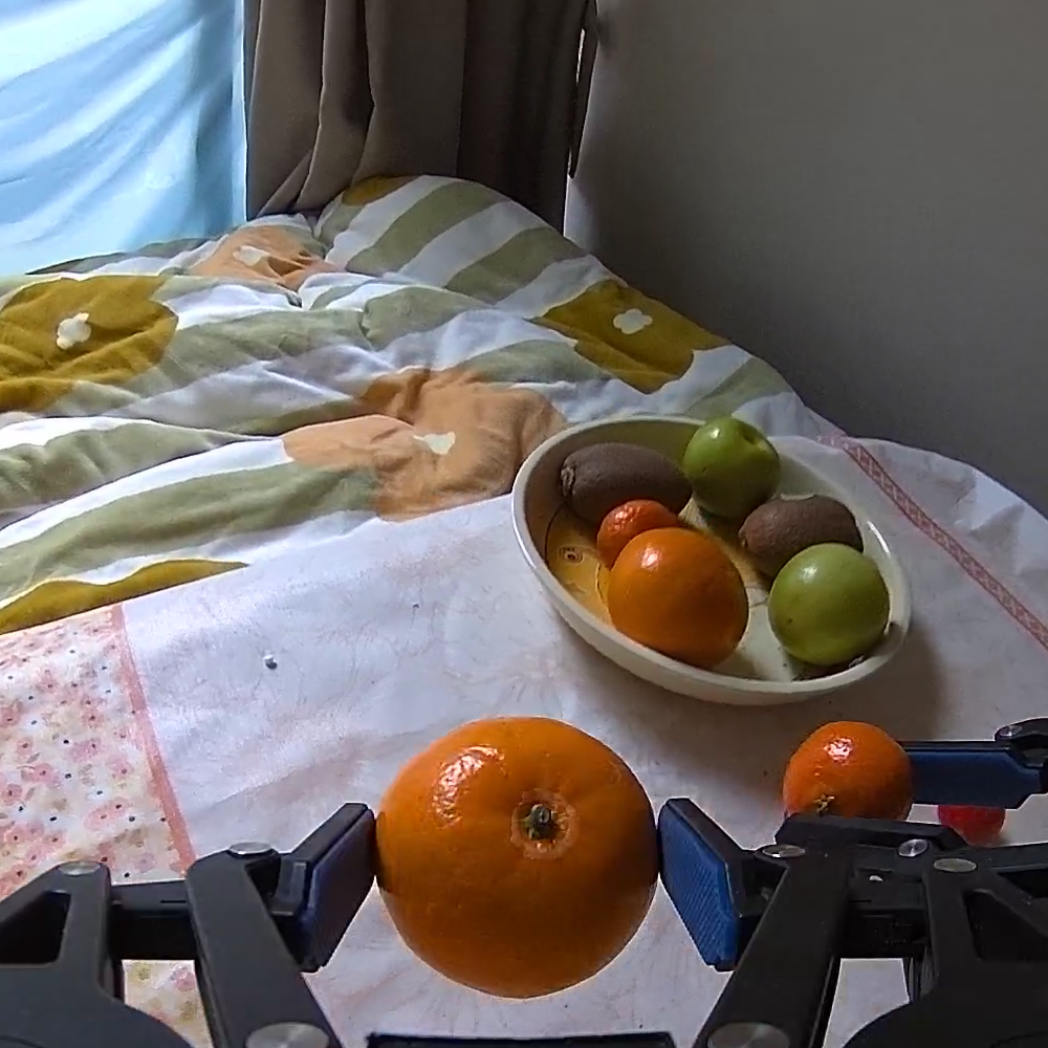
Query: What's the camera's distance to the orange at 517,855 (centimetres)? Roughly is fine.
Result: Somewhere near 14 centimetres.
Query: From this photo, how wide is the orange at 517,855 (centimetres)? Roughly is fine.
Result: I'd say 5 centimetres.
